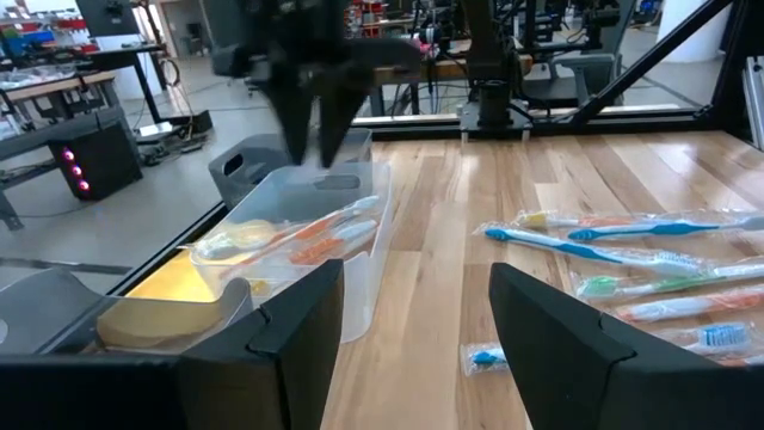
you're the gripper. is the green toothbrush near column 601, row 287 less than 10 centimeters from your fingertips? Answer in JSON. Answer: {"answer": false}
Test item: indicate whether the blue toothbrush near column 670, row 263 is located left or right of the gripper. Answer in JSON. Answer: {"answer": "right"}
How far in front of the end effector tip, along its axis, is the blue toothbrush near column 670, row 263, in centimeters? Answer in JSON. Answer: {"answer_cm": 19.8}
